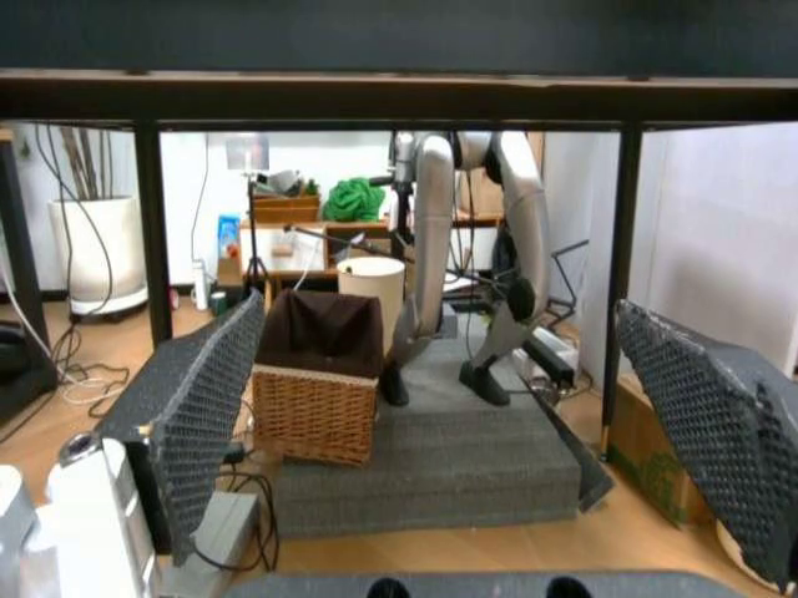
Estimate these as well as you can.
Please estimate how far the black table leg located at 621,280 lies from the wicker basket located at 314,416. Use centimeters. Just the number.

84.4

